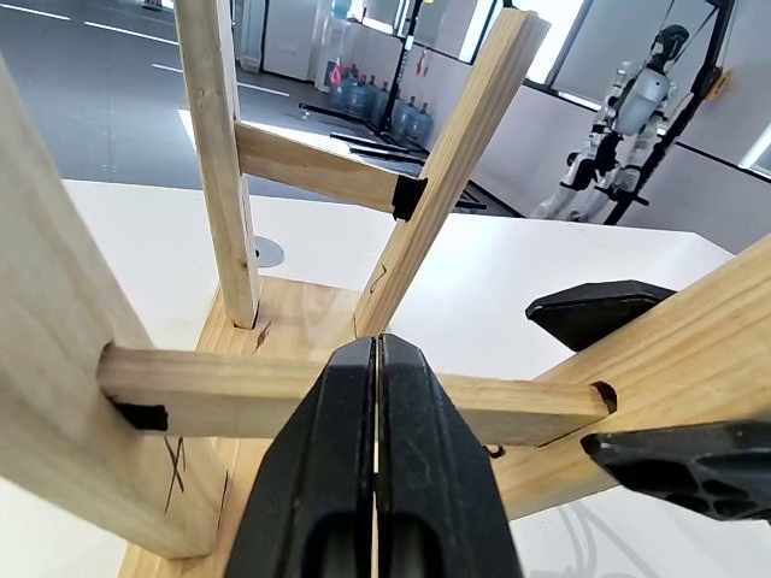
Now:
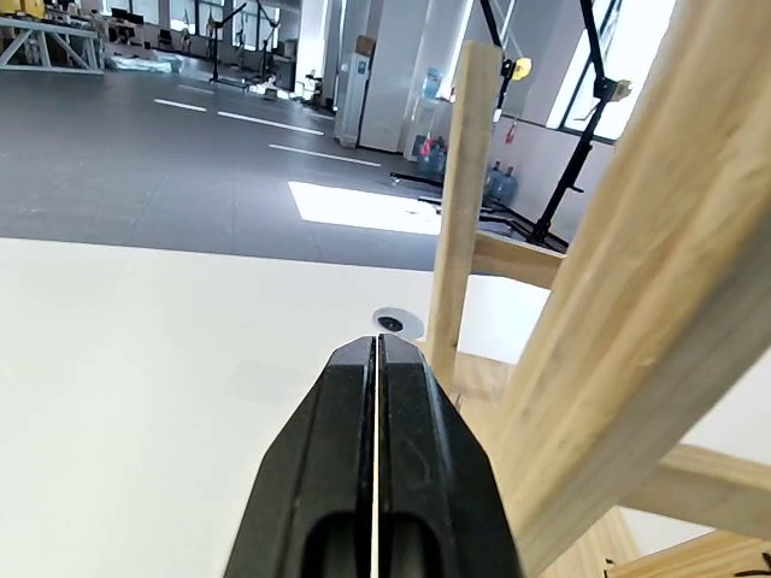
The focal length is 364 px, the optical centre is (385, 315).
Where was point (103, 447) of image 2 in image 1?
out of view
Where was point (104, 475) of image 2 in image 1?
out of view
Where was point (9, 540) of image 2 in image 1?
out of view
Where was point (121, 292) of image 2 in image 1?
out of view
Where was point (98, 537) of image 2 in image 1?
out of view
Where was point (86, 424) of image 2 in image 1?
out of view
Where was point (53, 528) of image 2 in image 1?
out of view
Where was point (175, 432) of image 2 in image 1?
out of view
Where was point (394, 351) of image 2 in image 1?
on the gripper
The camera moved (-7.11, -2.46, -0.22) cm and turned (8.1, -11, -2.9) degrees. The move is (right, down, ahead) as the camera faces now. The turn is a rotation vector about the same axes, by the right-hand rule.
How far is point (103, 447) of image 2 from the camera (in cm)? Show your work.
Match in image 1: out of view, so can't triangulate
Estimated depth: about 21.8 cm
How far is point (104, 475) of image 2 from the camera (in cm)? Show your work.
Match in image 1: out of view, so can't triangulate
Estimated depth: about 20.5 cm
